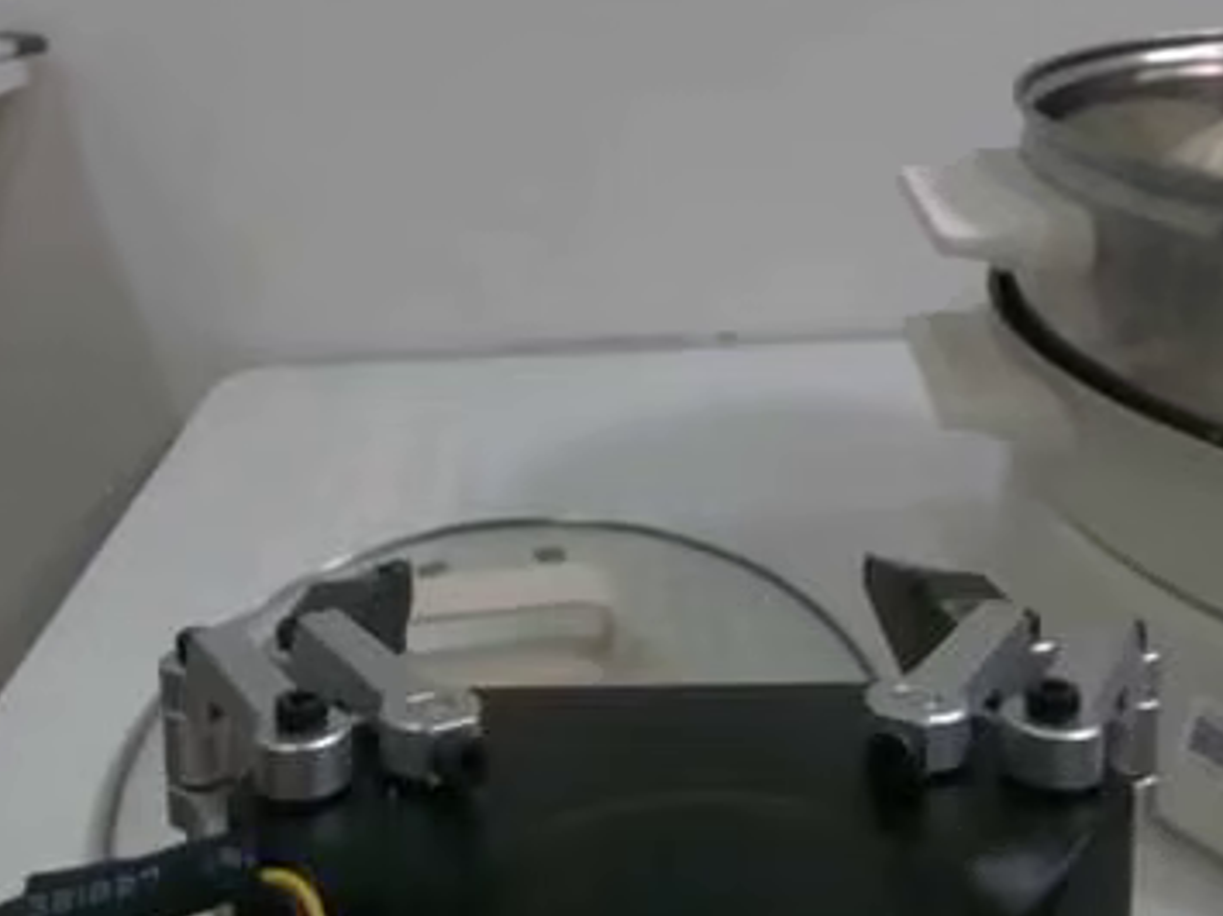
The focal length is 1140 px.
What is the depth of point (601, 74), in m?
0.692
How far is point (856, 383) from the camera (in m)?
0.685
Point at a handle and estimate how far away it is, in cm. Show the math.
Location: (997, 218)
Edge pixels: (914, 210), (1080, 210)
Size in pixels = 1080 - 914 = 166 px
True size ≈ 5.0 cm
Distance = focal length · true size / size in pixels = 1140 · 5.0 / 166 = 34.3 cm
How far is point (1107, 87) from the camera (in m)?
0.453
